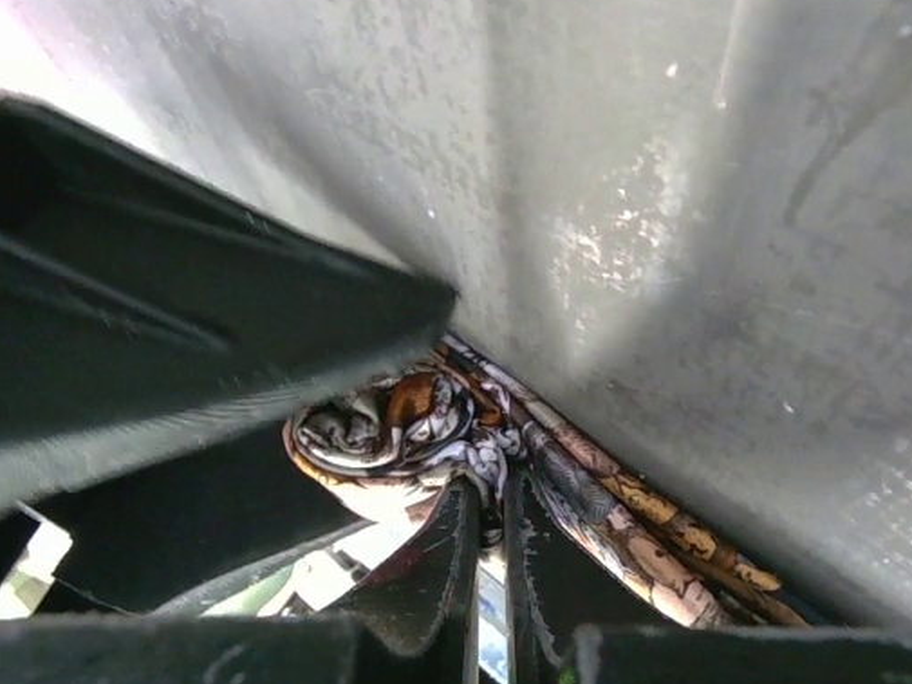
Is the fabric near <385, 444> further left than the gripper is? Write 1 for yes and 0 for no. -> 1
